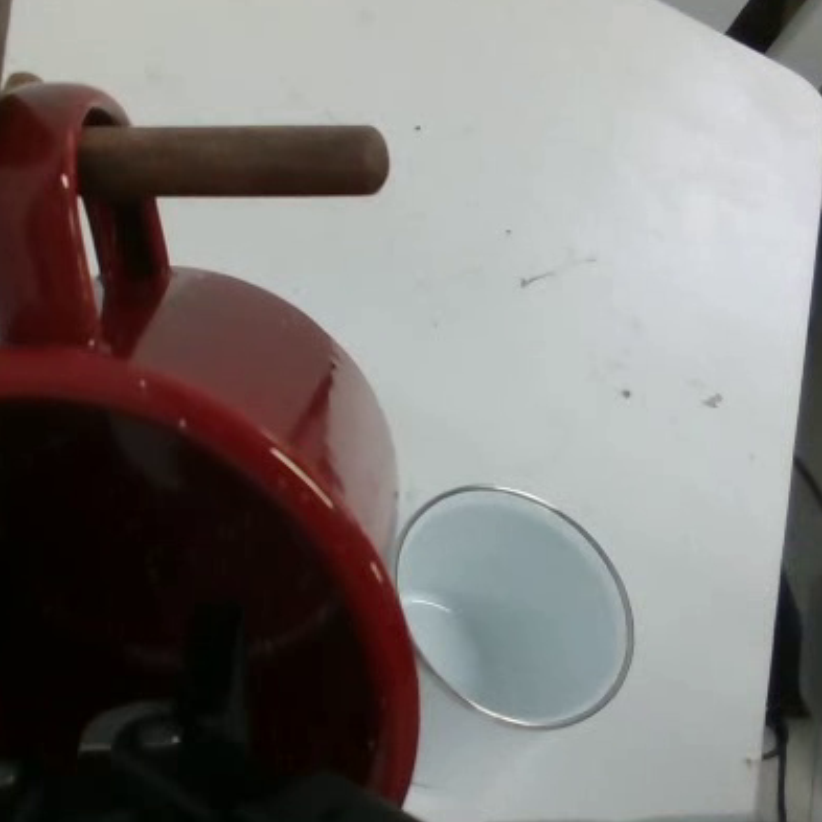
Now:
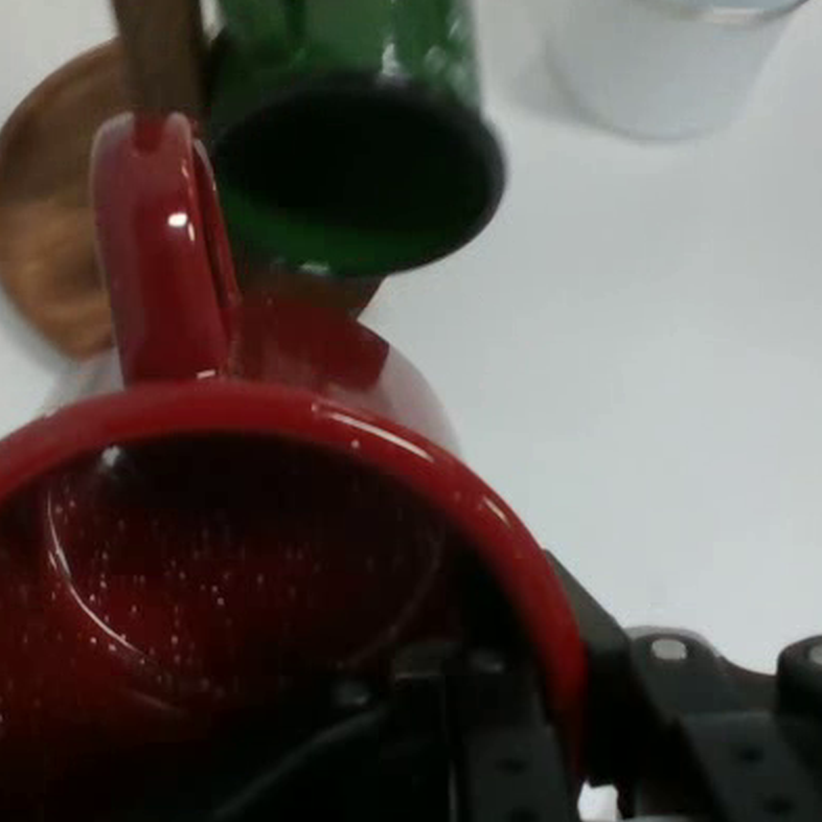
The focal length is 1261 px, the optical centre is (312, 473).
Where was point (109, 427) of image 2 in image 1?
moved
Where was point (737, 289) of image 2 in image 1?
out of view
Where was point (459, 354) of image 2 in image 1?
out of view
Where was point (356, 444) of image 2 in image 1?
moved
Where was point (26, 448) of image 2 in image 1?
moved
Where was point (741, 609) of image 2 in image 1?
out of view
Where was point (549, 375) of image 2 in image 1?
out of view
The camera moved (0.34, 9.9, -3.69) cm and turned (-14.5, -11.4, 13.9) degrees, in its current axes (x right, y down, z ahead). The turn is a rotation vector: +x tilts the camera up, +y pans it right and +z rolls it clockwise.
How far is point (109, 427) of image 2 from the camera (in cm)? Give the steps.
In image 1: it moved, so can't triangulate
Depth ≈ 14.0 cm
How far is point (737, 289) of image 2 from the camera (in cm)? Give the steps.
In image 1: out of view, so can't triangulate
Depth ≈ 45.6 cm
